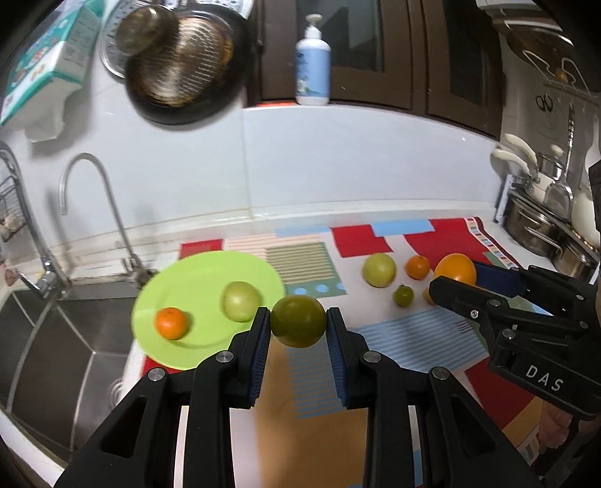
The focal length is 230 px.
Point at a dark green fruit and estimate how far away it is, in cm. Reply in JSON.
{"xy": [298, 320], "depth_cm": 11.1}
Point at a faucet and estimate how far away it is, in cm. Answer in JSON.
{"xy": [110, 198], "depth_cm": 26.3}
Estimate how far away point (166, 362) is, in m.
0.205
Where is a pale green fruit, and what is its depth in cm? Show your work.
Pixel: (241, 301)
Opposite edges: (227, 318), (252, 285)
Apparent span = sqrt((252 - 227)**2 + (318 - 285)**2) = 41 px
True span ~ 5.0 cm
Depth = focal length * true span / apparent span = 230 * 5.0 / 41 = 28.0 cm
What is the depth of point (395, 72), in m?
0.356
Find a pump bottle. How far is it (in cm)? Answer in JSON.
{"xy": [312, 63], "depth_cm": 29.2}
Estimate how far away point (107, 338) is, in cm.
26.5
